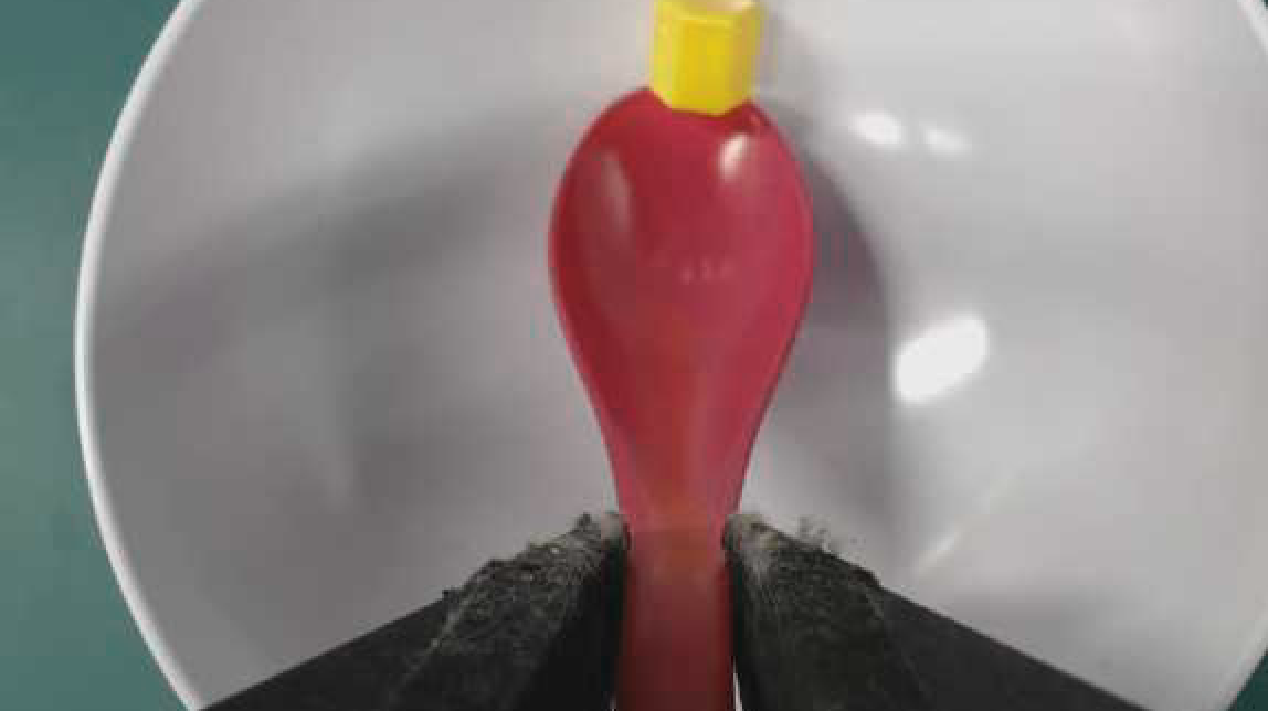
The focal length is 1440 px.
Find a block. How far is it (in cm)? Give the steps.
Pixel: (703, 43)
Edges: (653, 40), (758, 53)
Apparent size = sqrt((758 - 653)**2 + (53 - 40)**2) = 106 px
Actual size ~ 1.4 cm
Depth = focal length * actual size / apparent size = 1440 * 1.4 / 106 = 19.0 cm
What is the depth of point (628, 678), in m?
0.156
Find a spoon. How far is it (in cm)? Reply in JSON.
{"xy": [681, 281], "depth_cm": 18.3}
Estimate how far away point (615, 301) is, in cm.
18.2
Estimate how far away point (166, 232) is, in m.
0.184
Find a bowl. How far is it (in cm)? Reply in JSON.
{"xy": [334, 281], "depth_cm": 20.4}
